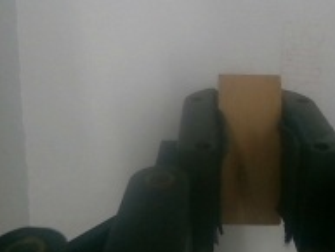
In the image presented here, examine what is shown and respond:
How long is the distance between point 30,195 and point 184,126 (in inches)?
2.24

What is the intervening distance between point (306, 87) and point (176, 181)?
59 mm

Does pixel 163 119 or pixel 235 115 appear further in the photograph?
pixel 163 119

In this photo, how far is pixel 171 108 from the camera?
11.2cm

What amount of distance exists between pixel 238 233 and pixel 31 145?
0.07 metres

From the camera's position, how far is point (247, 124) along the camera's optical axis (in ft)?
0.29

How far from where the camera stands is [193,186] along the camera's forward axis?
0.08 metres

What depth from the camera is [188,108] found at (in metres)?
0.09

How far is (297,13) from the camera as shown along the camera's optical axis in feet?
0.36

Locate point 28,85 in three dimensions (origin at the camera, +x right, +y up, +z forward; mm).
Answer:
(-40, 12, 115)

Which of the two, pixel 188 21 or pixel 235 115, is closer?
pixel 235 115

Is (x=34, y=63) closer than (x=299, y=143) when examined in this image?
No

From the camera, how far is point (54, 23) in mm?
116

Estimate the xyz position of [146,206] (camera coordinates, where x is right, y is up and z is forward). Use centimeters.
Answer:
(-0.3, -1.4, 6.6)

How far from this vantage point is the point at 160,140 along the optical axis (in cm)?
11.2

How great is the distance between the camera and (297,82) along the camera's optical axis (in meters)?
0.11

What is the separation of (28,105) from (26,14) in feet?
0.09
